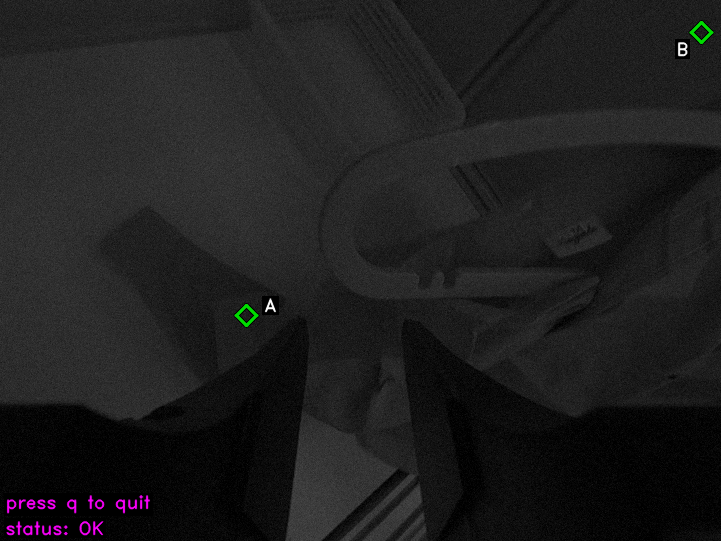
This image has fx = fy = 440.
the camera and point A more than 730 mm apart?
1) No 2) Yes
1
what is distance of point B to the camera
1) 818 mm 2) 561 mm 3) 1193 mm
2
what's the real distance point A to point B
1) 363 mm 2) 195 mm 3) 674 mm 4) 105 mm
3
